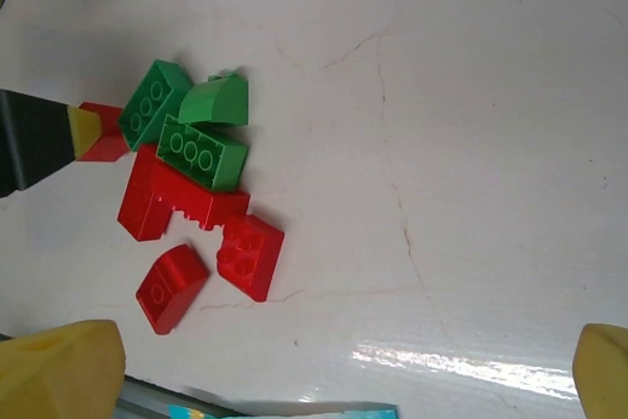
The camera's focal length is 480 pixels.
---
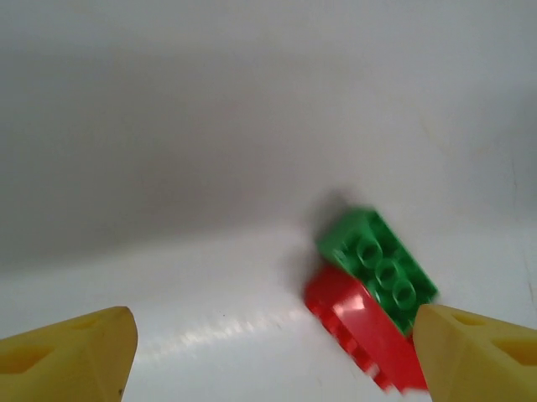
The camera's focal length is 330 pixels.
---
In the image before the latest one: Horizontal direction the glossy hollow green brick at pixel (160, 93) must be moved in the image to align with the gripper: right.
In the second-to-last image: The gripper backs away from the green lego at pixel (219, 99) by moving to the right.
